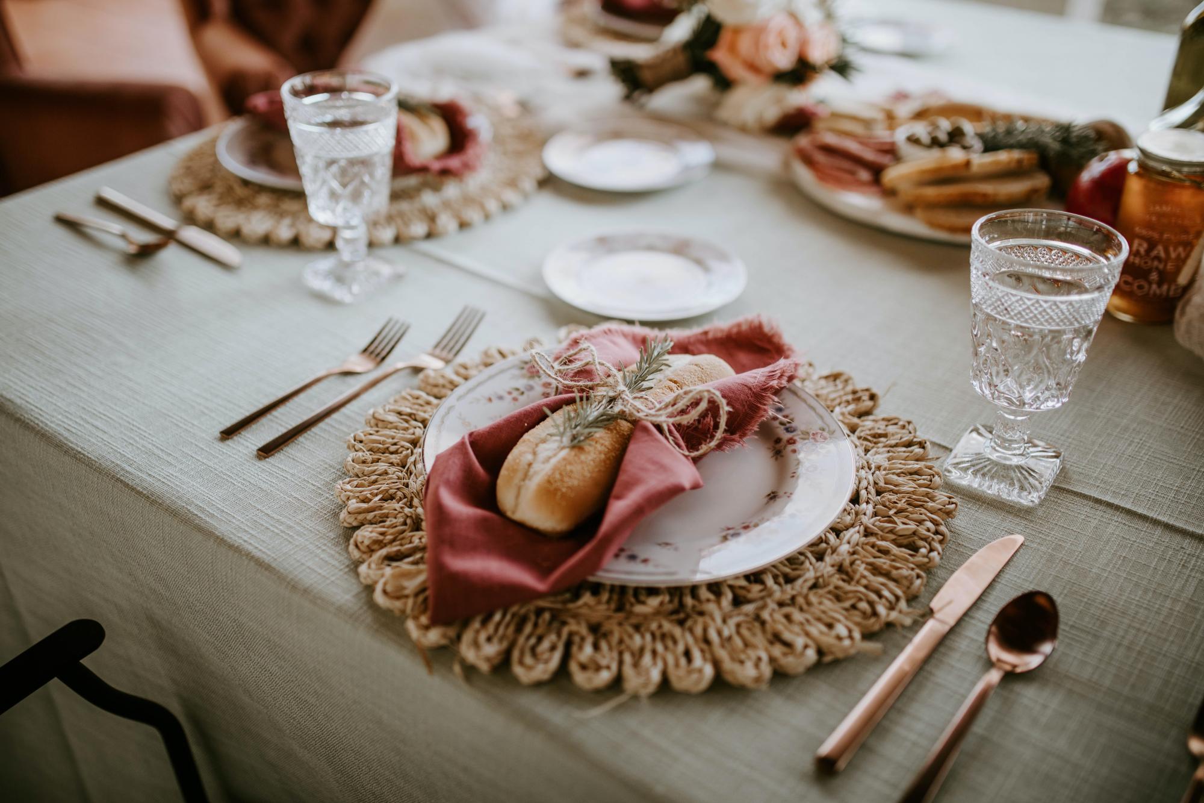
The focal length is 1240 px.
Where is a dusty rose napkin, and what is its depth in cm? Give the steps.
Pixel: (640, 487)
Opposite edges: (427, 585), (781, 339)
Size in the image = √((781 - 427)² + (585 - 339)²) = 431 px
Physical size ≈ 24.1 cm
Depth = focal length × physical size / size in the image = 1240 × 24.1 / 431 = 69.3 cm
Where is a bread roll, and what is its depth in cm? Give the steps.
Pixel: (584, 465)
Opposite edges: (504, 514), (721, 359)
Size in the image = √((721 - 504)² + (514 - 359)²) = 267 px
Physical size ≈ 15.0 cm
Depth = focal length × physical size / size in the image = 1240 × 15.0 / 267 = 69.7 cm
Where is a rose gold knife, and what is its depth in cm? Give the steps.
Pixel: (916, 649)
Opposite edges: (822, 767), (1010, 535)
Size in the image = √((1010 - 822)² + (767 - 535)²) = 299 px
Physical size ≈ 16.1 cm
Depth = focal length × physical size / size in the image = 1240 × 16.1 / 299 = 66.8 cm
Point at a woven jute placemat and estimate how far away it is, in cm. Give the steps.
Pixel: (666, 618)
Opposite edges: (353, 556), (926, 570)
Size in the image = √((926 - 353)² + (570 - 556)²) = 573 px
Physical size ≈ 32.1 cm
Depth = focal length × physical size / size in the image = 1240 × 32.1 / 573 = 69.5 cm
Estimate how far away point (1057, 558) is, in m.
0.75
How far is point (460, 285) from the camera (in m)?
1.05
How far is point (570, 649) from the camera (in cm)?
66.4
